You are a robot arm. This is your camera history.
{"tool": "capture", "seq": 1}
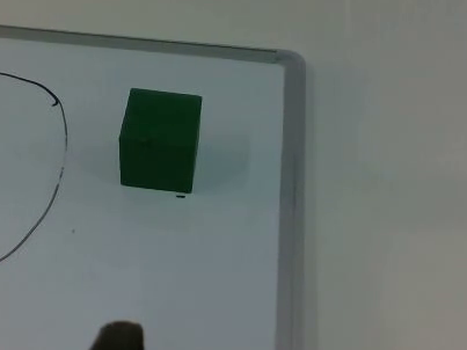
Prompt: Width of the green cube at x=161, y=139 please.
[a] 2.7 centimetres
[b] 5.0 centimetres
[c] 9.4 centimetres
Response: [b] 5.0 centimetres

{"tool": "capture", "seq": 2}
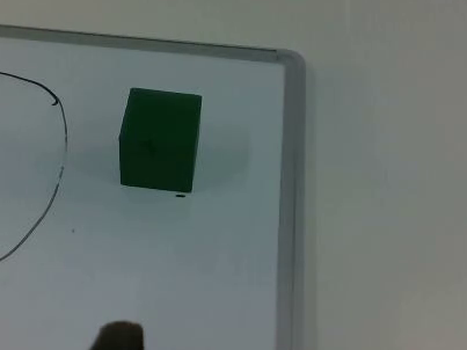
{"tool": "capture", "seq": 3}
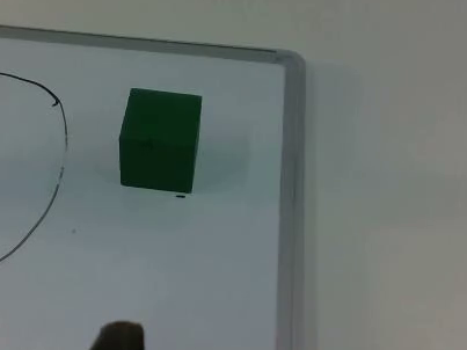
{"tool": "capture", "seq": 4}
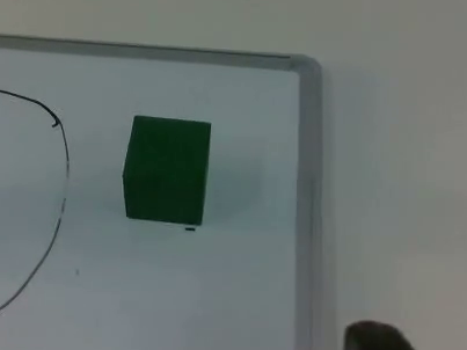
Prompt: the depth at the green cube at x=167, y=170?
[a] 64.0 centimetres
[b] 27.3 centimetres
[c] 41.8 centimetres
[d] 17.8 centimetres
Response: [c] 41.8 centimetres

